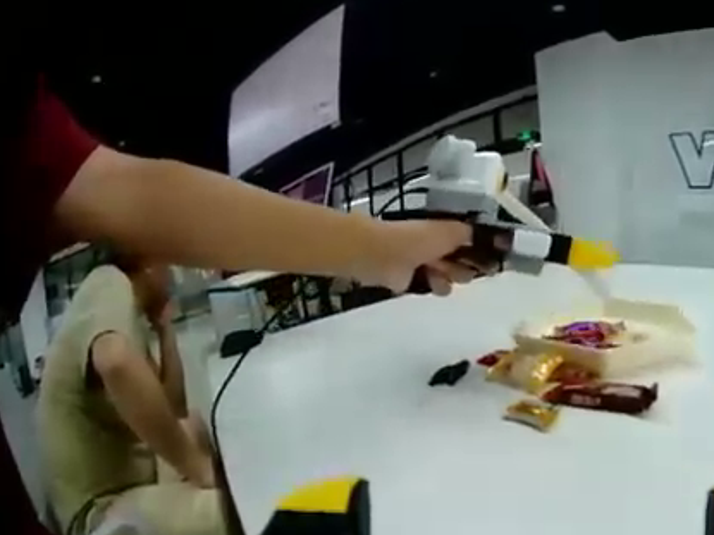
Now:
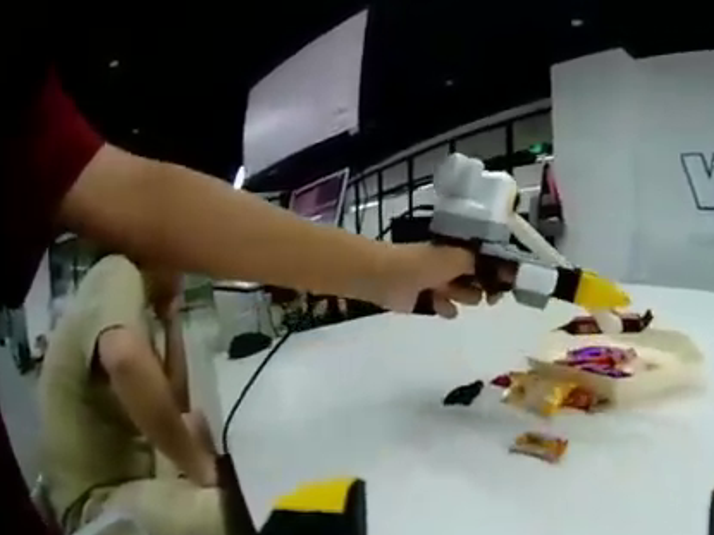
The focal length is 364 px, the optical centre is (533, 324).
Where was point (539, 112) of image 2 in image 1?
[525, 100]
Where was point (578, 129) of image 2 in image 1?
[564, 113]
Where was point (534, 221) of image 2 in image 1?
[524, 207]
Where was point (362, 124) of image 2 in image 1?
[343, 118]
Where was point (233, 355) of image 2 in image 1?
[225, 353]
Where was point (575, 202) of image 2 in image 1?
[565, 186]
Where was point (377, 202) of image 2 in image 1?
[368, 198]
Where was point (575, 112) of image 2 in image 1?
[560, 97]
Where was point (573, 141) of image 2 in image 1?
[560, 126]
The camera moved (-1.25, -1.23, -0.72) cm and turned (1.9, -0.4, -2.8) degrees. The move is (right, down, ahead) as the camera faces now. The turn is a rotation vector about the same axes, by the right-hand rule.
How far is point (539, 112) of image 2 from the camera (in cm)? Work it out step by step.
In image 1: (525, 100)
Lens distortion: too large to triangulate
Depth ≈ 341.4 cm
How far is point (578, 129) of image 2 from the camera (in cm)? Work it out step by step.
In image 1: (564, 113)
Lens distortion: too large to triangulate
Depth ≈ 254.3 cm
